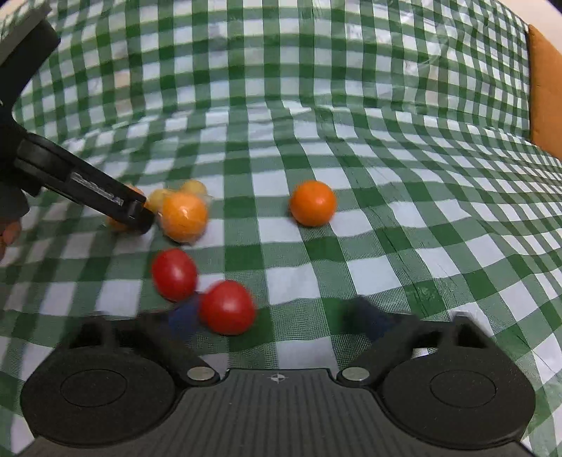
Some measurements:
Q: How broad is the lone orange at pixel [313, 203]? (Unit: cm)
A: A grasp on the lone orange at pixel [313, 203] requires a jaw opening of about 3.6 centimeters.
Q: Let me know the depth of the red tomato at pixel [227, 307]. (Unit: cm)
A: The distance from the camera to the red tomato at pixel [227, 307] is 12.8 centimeters.
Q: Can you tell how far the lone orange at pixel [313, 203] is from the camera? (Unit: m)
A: The z-distance from the camera to the lone orange at pixel [313, 203] is 0.195 meters.
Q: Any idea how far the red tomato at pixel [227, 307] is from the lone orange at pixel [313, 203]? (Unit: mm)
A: The lone orange at pixel [313, 203] lies at a distance from the red tomato at pixel [227, 307] of about 103 millimeters.
